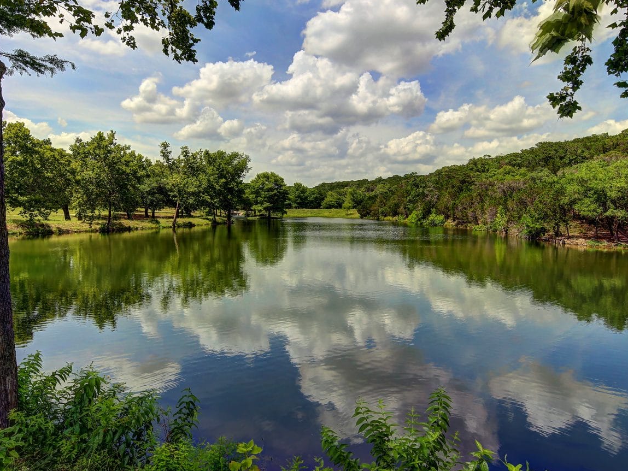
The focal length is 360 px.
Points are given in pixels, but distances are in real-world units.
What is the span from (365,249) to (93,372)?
32.0m

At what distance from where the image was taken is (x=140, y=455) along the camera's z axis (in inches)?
218

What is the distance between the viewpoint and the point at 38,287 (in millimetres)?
18278

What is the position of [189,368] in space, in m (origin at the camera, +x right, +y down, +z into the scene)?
(-3.53, 3.72, 10.05)

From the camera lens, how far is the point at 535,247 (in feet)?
139

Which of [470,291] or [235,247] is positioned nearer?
[470,291]

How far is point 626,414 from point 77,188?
186ft

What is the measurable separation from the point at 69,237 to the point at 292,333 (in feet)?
133

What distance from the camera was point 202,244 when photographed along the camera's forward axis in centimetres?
3834

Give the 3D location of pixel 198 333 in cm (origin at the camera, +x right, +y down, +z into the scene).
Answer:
(-416, 349, 1280)

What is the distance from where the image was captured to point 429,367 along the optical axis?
10.5 m

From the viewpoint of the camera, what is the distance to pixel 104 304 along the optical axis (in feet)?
52.2

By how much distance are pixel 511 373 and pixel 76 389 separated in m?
10.7

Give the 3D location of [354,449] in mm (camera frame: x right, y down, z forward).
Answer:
(758, 4069, 6891)

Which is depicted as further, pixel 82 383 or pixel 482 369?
pixel 482 369

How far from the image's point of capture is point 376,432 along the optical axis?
5.90 m

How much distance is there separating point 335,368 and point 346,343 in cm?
190

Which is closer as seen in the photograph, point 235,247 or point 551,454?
point 551,454

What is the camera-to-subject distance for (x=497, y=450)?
7104mm

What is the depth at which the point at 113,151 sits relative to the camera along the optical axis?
49.3 metres

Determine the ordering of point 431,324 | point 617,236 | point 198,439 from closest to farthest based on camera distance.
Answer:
point 198,439 → point 431,324 → point 617,236

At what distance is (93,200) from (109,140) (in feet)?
28.6

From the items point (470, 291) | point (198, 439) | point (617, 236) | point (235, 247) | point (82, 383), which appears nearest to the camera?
point (82, 383)
